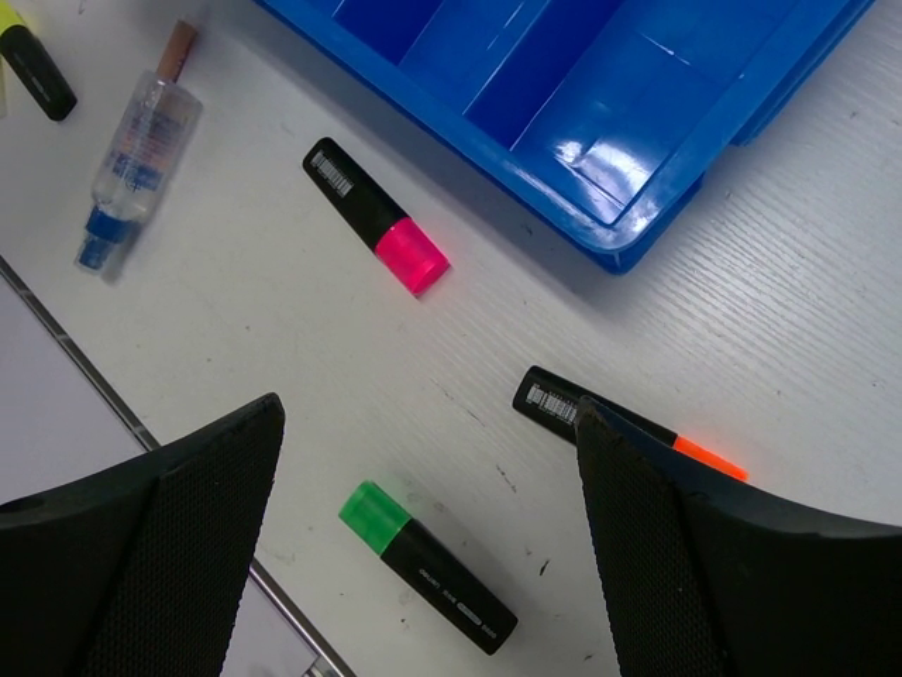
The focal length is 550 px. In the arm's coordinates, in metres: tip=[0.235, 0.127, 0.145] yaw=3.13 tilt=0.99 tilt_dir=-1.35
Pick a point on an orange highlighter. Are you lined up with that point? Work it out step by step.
Orange highlighter: pixel (546, 398)
Spot straight below the gripper: (523, 396)
Error right in the image ≈ 0.011 m
Error up in the image ≈ -0.001 m
Image right, in the arm's axes = (cos(yaw), sin(yaw)) = (cos(3.13), sin(3.13)) = (-1.000, 0.012)
Image up, in the arm's axes = (-sin(yaw), cos(yaw)) = (-0.012, -1.000)
Move = error right · image right + error up · image up = 0.011 · (-1.000, 0.012) + (-0.001) · (-0.012, -1.000) = (-0.011, 0.001) m
Target = tip + move = (0.235, 0.127) + (-0.011, 0.001) = (0.224, 0.128) m
Distance to move = √((-0.011)² + 0.001²) = 0.011 m
Lined up (within 0.02 m)? 0.011 < 0.02, so yes
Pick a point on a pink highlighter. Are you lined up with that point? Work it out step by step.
Pink highlighter: pixel (392, 236)
Spot straight below the gripper: (523, 396)
Error right in the image ≈ -0.067 m
Error up in the image ≈ 0.081 m
Image right, in the arm's axes = (cos(yaw), sin(yaw)) = (cos(3.13), sin(3.13)) = (-1.000, 0.012)
Image up, in the arm's axes = (-sin(yaw), cos(yaw)) = (-0.012, -1.000)
Move = error right · image right + error up · image up = -0.067 · (-1.000, 0.012) + 0.081 · (-0.012, -1.000) = (0.066, -0.082) m
Target = tip + move = (0.235, 0.127) + (0.066, -0.082) = (0.301, 0.045) m
Distance to move = √(0.066² + (-0.082)²) = 0.105 m
Lined up (within 0.02 m)? 0.105 ≥ 0.02, so no
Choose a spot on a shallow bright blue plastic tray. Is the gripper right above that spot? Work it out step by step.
Shallow bright blue plastic tray: pixel (599, 106)
Spot straight below the gripper: (523, 396)
Error right in the image ≈ 0.037 m
Error up in the image ≈ 0.139 m
Image right, in the arm's axes = (cos(yaw), sin(yaw)) = (cos(3.13), sin(3.13)) = (-1.000, 0.012)
Image up, in the arm's axes = (-sin(yaw), cos(yaw)) = (-0.012, -1.000)
Move = error right · image right + error up · image up = 0.037 · (-1.000, 0.012) + 0.139 · (-0.012, -1.000) = (-0.039, -0.139) m
Target = tip + move = (0.235, 0.127) + (-0.039, -0.139) = (0.196, -0.012) m
Distance to move = √((-0.039)² + (-0.139)²) = 0.144 m
Lined up (within 0.02 m)? 0.144 ≥ 0.02, so no
